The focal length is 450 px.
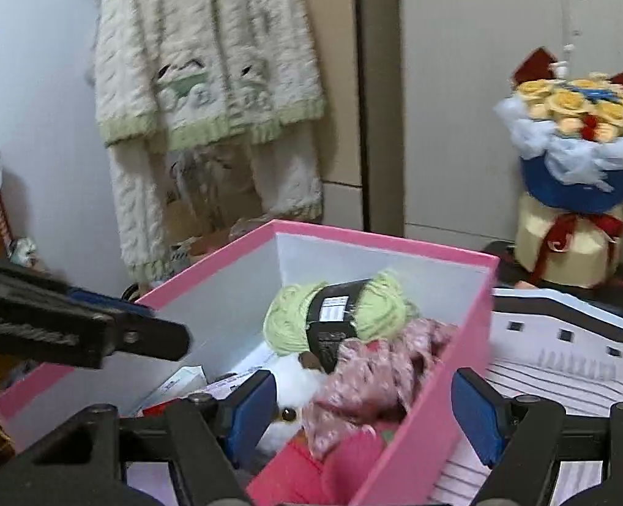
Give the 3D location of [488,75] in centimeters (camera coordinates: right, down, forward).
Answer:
(34.7, -36.3, 82.1)

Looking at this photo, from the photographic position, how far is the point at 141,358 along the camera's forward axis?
30.1cm

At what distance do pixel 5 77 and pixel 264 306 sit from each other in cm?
126.7

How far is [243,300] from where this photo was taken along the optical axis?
389mm

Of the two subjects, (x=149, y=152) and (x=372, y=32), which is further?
(x=372, y=32)

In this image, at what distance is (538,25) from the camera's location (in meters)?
0.720

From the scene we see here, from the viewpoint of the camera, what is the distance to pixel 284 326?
34.7cm

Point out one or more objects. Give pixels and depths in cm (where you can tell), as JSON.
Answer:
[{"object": "green yarn ball", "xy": [295, 315], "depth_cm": 34.3}, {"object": "knit cardigan", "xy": [209, 55], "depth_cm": 91.5}, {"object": "pink box", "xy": [429, 440]}, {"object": "pink floral cloth", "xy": [380, 367], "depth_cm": 22.2}, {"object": "white plush toy", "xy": [295, 391]}]

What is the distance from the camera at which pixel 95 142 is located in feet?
4.592

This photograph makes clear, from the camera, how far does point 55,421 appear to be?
0.240m

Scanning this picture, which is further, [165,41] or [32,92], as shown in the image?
[32,92]

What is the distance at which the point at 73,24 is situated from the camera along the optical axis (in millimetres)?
1196

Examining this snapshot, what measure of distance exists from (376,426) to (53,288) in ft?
0.588

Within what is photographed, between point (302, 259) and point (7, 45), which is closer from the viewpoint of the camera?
point (302, 259)

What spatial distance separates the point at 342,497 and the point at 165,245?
0.936m

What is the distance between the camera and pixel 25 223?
4.149 ft

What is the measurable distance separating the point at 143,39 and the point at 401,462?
0.916 meters

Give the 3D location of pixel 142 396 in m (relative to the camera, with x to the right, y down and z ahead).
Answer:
(-0.125, 0.101, 0.304)
